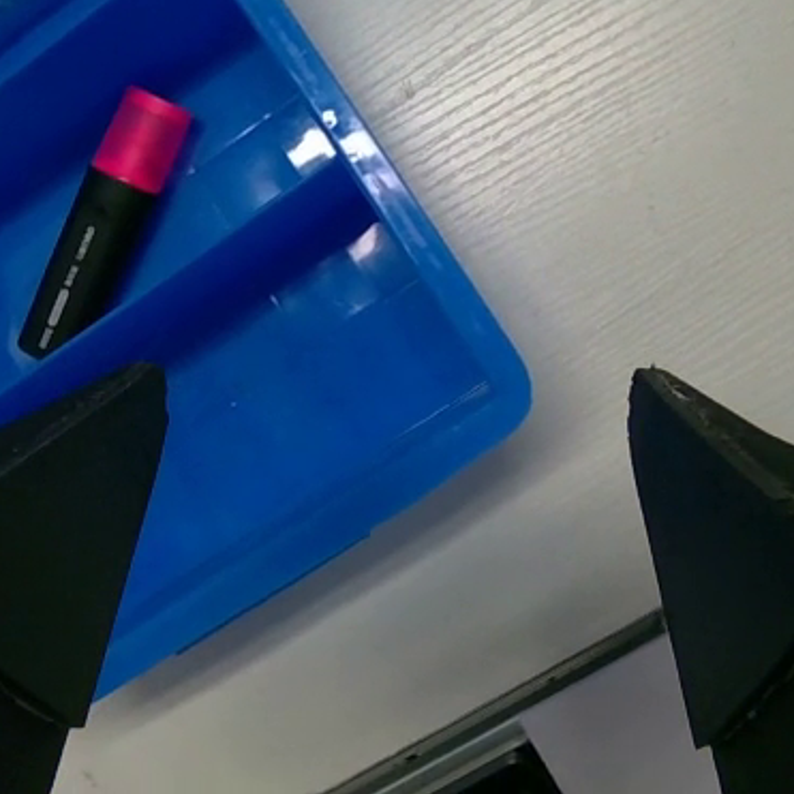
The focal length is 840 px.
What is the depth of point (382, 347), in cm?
30.1
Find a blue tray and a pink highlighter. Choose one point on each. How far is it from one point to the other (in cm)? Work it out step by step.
Blue tray: at (341, 367), depth ≈ 30.3 cm
Pink highlighter: at (131, 165), depth ≈ 29.5 cm
Difference across the image ≈ 10.2 cm
Depth difference = 30.3 - 29.5 = 0.8 cm
Distance = √(difference across the image² + depth difference²) = √(10.2² + 0.8²) = 10.2 cm
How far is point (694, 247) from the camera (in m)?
0.291
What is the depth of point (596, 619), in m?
0.292
